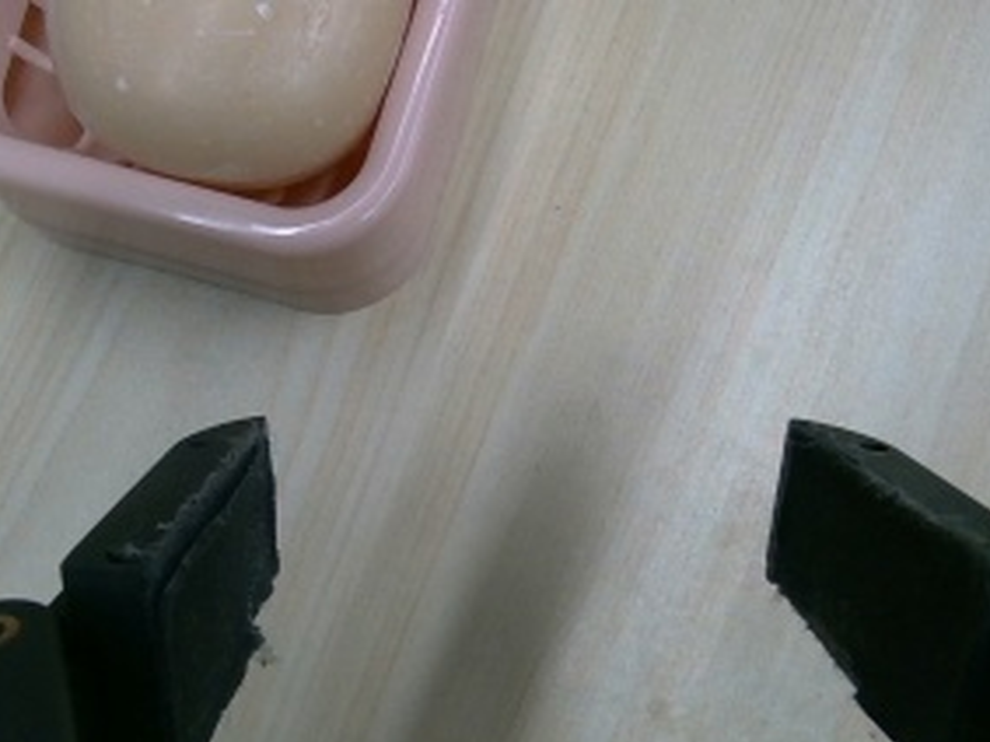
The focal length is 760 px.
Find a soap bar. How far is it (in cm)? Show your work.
Position in the image: (225, 89)
Edge pixels: (64, 94), (383, 94)
Apparent span = 383 - 64 = 319 px
Actual span: about 4.8 cm
Depth = focal length * actual span / apparent span = 760 * 4.8 / 319 = 11.4 cm
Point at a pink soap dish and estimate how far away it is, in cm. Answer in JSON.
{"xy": [316, 243], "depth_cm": 11.7}
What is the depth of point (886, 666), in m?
0.079
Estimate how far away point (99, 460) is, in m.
0.145
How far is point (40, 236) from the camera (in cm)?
14.9
